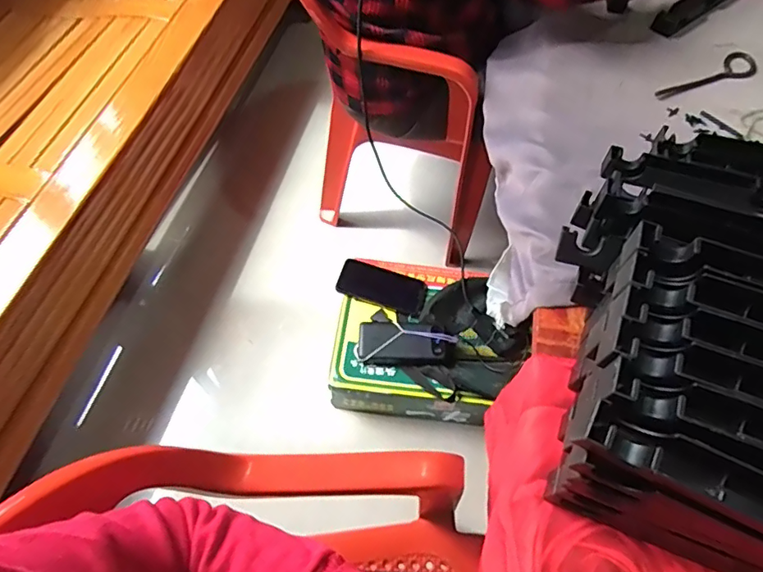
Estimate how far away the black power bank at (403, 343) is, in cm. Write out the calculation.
Edge pixels: (357, 343), (448, 347)
Real size across the view: about 16.2 cm
Size in pixels = sqrt((448 - 357)^2 + (347 - 343)^2) = 91 px
Focal length: about 510 px
Distance from the camera = focal length * real size / size in pixels = 510 * 16.2 / 91 = 90.8 cm
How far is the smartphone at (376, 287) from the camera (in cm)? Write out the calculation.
Edge pixels: (340, 274), (425, 301)
Real size across the view: about 17.4 cm
Size in pixels = sqrt((425 - 340)^2 + (301 - 274)^2) = 89 px
Distance from the camera = focal length * real size / size in pixels = 510 * 17.4 / 89 = 99.7 cm
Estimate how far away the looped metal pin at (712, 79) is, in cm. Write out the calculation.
Edge pixels: (655, 92), (757, 66)
Real size across the view: about 14.1 cm
Size in pixels = sqrt((757 - 655)^2 + (92 - 66)^2) = 105 px
Distance from the camera = focal length * real size / size in pixels = 510 * 14.1 / 105 = 68.5 cm
